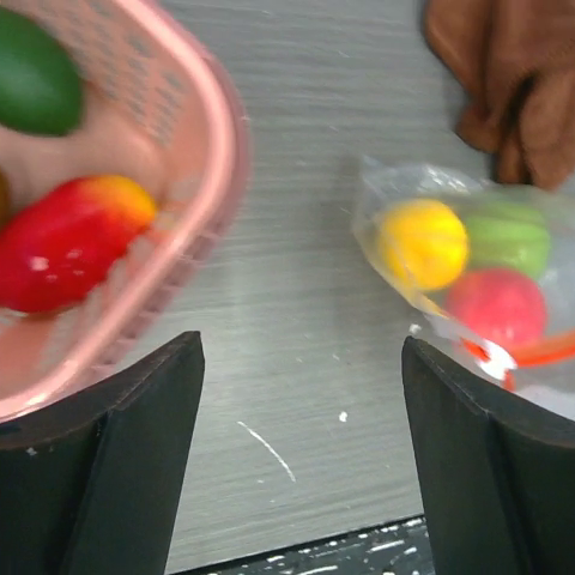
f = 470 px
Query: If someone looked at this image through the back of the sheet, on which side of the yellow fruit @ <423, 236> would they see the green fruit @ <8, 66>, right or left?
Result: Right.
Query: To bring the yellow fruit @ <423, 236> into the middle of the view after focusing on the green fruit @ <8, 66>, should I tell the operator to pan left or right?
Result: Right.
